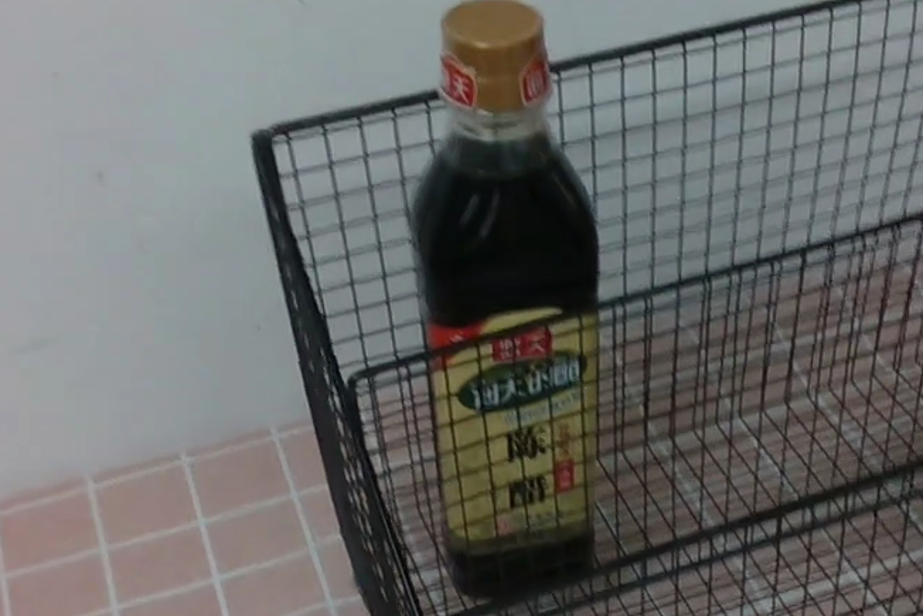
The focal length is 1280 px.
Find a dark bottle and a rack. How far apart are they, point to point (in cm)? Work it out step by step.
Dark bottle: at (501, 214), depth ~ 43.2 cm
Rack: at (804, 143), depth ~ 69.9 cm
Gap across the image ~ 17.6 cm
Depth gap = 69.9 - 43.2 = 26.7 cm
Total distance = sqrt(gap across the image**2 + depth gap**2) = sqrt(17.6**2 + 26.7**2) = 32.0 cm
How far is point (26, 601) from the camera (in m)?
0.615
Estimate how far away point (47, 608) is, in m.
0.612
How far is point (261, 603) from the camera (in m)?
0.612
